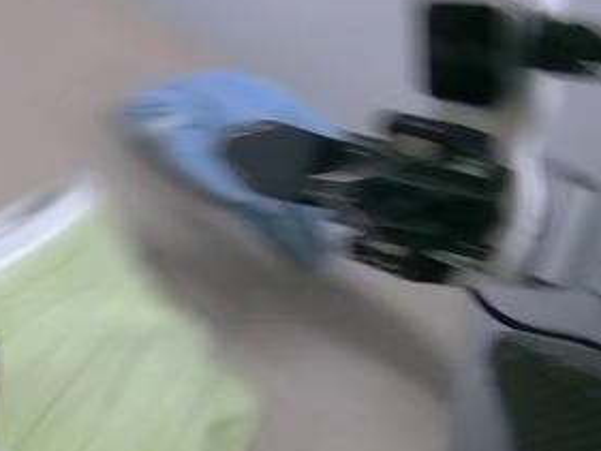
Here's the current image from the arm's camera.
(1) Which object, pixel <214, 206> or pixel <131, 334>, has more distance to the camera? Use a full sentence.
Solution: In terms of distance to the camera, between pixel <214, 206> and pixel <131, 334> the larger belongs to pixel <214, 206>.
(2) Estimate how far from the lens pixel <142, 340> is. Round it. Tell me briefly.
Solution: The distance from the camera to pixel <142, 340> is 13 inches.
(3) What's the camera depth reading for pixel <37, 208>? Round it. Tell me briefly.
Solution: The camera sees pixel <37, 208> at a depth of 14 inches.
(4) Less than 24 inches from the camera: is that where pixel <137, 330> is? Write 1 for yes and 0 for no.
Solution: 1
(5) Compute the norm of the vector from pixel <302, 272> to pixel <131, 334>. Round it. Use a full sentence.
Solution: Measured point to point, pixel <302, 272> and pixel <131, 334> are 8 inches apart.
